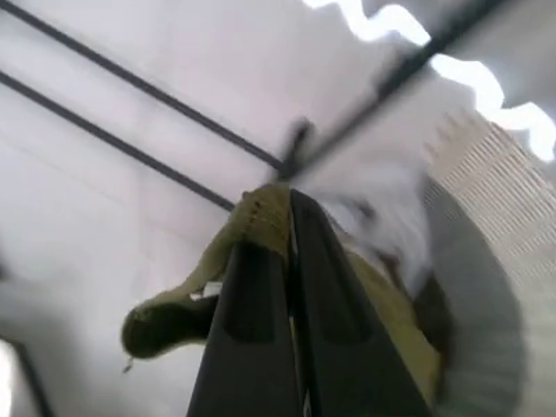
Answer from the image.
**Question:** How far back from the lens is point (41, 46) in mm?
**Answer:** Close to 884 mm.

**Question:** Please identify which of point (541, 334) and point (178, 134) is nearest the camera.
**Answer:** It looks like point (541, 334) is nearer.

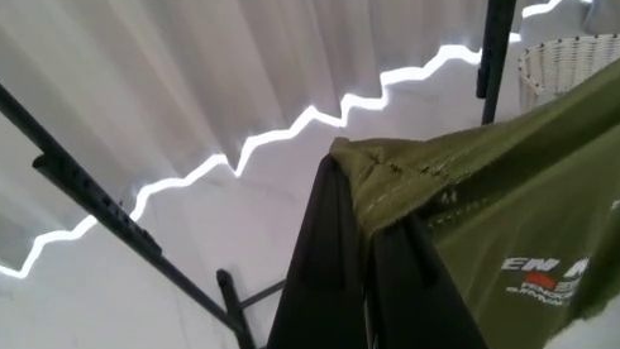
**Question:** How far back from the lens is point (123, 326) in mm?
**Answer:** Close to 1174 mm.

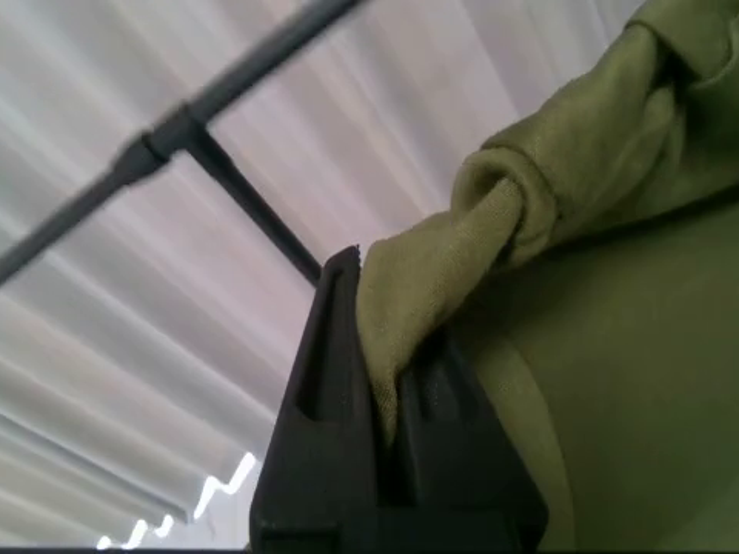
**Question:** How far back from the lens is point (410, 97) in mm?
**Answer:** Close to 1056 mm.

